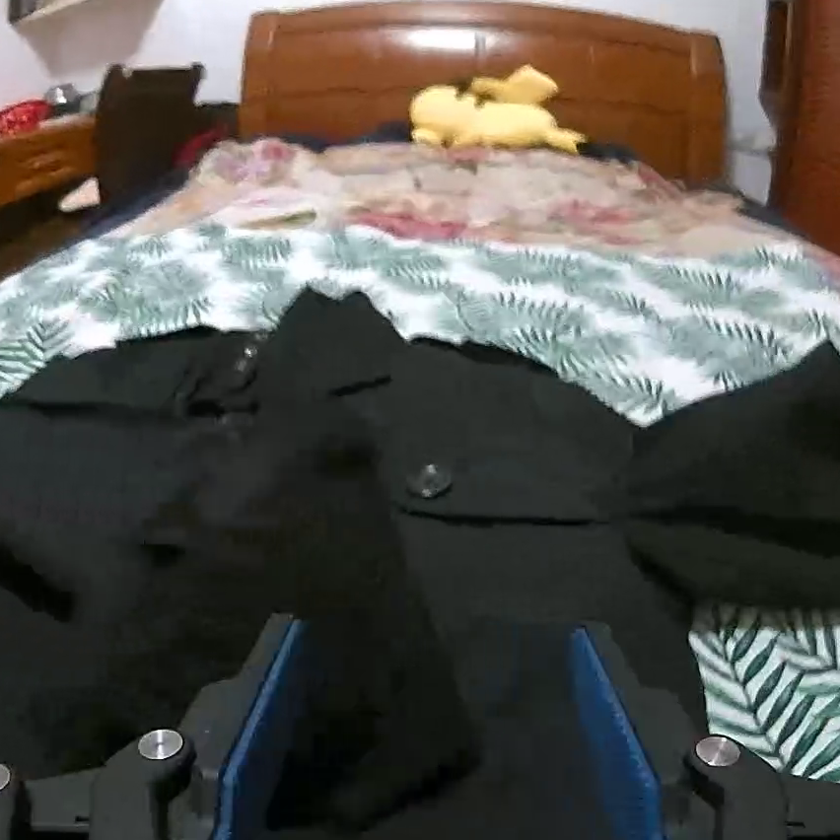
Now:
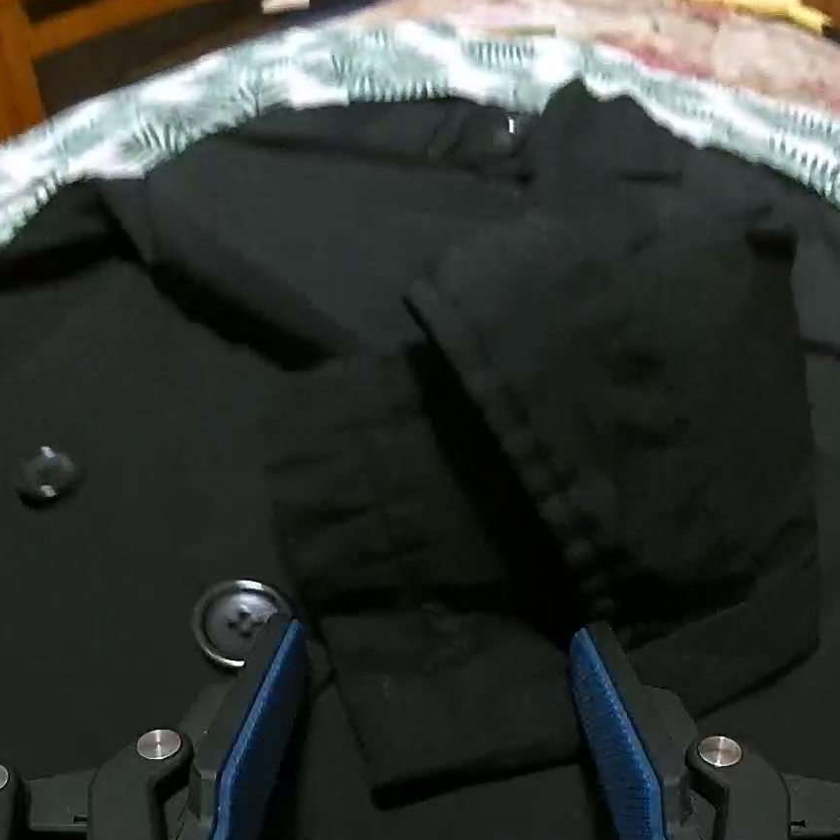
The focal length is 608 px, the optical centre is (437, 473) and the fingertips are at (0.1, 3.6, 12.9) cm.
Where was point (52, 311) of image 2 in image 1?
out of view
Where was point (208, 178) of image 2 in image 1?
[2, 451]
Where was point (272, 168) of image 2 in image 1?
[50, 437]
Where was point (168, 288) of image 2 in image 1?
out of view
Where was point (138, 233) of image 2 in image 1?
out of view
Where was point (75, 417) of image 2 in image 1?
out of view
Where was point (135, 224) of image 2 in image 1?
out of view
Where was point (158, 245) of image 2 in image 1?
out of view
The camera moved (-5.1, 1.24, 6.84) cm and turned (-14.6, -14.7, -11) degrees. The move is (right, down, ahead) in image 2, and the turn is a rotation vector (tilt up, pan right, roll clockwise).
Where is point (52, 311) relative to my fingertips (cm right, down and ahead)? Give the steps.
Same point in image 1: out of view, so can't triangulate
Estimated depth ≈ 21.9 cm
Right of the camera ≈ -16.7 cm
Down from the camera ≈ -7.1 cm
Offset = (right, down, depth) - fingertips = (-16.7, -7.1, 21.9) - (0.1, 3.6, 12.9) = (-16.8, -10.7, 9.0) cm
Would the fingertips close on that exact spot? no
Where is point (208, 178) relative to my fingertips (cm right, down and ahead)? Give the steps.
Same point in image 1: (2, 451)
Lens distortion: too large to triangulate
Estimated depth ≈ 27.3 cm
Right of the camera ≈ -11.9 cm
Down from the camera ≈ -15.3 cm
Offset = (right, down, depth) - fingertips = (-11.9, -15.3, 27.3) - (0.1, 3.6, 12.9) = (-12.0, -18.9, 14.4) cm
Would the fingertips close on that exact spot? no
